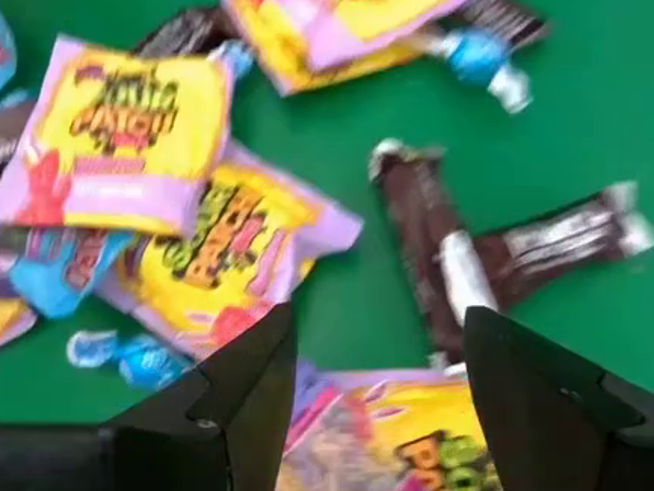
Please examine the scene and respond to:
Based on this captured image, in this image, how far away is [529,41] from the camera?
20.8 cm

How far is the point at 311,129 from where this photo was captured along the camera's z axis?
0.691 feet

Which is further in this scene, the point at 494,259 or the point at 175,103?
the point at 175,103

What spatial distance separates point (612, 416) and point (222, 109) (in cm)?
16.7

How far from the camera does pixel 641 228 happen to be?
0.600ft

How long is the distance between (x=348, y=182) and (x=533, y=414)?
0.137m

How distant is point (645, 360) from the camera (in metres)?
0.166

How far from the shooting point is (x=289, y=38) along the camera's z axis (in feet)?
0.689

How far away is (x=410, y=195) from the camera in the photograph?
0.591 ft

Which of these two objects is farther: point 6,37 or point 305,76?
point 6,37

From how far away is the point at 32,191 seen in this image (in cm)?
17.3

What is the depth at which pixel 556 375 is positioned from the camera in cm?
7.2

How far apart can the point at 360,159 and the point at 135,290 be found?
10.2 cm

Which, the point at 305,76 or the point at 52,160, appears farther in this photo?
the point at 305,76

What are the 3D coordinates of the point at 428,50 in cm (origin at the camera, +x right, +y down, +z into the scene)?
(4.4, -8.6, 21.5)

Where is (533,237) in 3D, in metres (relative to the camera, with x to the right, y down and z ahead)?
(0.068, -0.003, 0.162)

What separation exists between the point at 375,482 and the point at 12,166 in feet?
0.555
